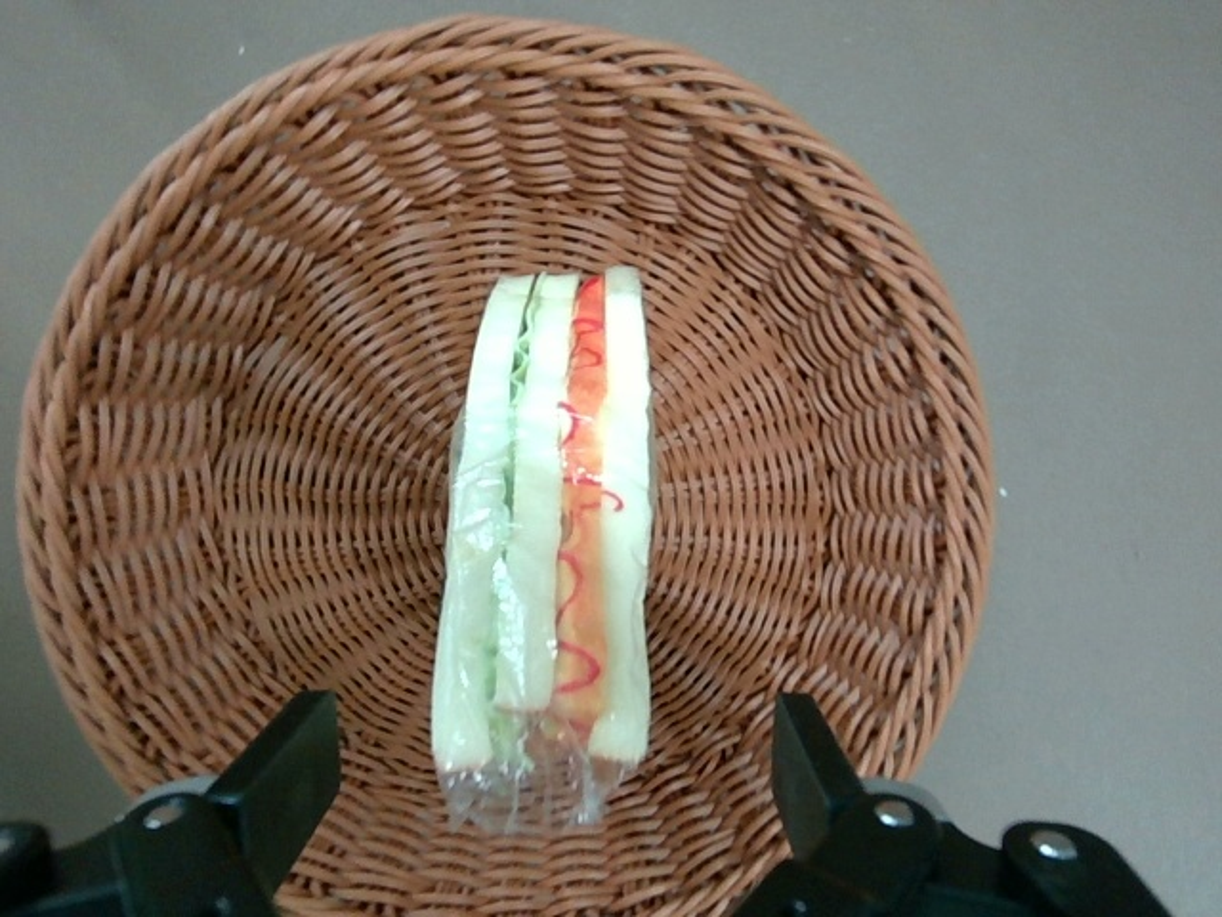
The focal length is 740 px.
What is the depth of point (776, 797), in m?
0.143
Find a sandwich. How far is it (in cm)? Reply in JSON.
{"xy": [550, 537], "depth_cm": 17.7}
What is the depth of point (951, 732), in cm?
29.5
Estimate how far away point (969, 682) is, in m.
0.293
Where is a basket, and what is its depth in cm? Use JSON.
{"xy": [212, 440], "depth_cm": 25.6}
